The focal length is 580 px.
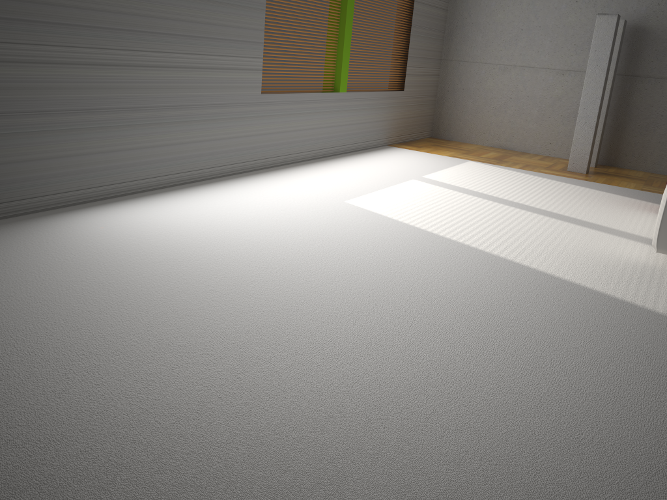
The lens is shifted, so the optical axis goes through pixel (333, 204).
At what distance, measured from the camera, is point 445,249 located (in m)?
3.39

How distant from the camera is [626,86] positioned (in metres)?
6.83

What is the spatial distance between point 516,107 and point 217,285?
5.98 metres

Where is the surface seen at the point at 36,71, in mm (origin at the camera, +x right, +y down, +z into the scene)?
(-1660, -738, 3215)

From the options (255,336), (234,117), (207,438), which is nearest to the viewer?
(207,438)

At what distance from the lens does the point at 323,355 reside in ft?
6.85

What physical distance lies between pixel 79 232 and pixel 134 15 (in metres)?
1.47

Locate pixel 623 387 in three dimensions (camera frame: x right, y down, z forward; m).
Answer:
(1.03, 0.65, 2.06)

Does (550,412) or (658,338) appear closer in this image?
(550,412)

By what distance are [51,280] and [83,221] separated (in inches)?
34.4

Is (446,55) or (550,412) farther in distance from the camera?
(446,55)

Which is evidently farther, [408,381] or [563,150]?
[563,150]

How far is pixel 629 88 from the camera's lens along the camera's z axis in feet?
22.4

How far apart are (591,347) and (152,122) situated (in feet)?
9.99

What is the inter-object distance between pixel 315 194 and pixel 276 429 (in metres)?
2.82

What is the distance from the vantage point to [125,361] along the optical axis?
6.36ft

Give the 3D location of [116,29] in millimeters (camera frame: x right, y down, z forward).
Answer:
(-1353, -1086, 3586)

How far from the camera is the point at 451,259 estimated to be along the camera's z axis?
323 cm

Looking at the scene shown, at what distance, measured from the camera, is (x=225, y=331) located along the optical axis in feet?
7.21

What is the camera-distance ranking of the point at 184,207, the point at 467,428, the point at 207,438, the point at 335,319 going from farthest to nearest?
the point at 184,207
the point at 335,319
the point at 467,428
the point at 207,438

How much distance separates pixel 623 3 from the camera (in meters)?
6.71

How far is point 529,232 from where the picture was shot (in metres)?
3.91

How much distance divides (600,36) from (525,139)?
1.80m
